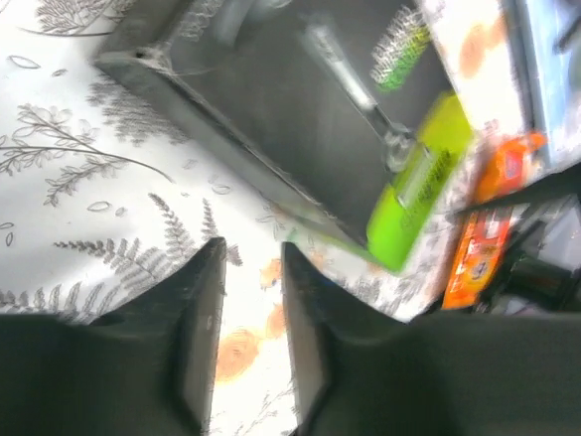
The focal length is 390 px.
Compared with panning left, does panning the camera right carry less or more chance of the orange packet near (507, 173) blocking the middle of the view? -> More
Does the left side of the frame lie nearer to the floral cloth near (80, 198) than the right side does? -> Yes
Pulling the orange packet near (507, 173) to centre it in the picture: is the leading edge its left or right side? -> Left
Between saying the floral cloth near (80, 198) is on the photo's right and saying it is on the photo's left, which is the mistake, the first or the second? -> The first
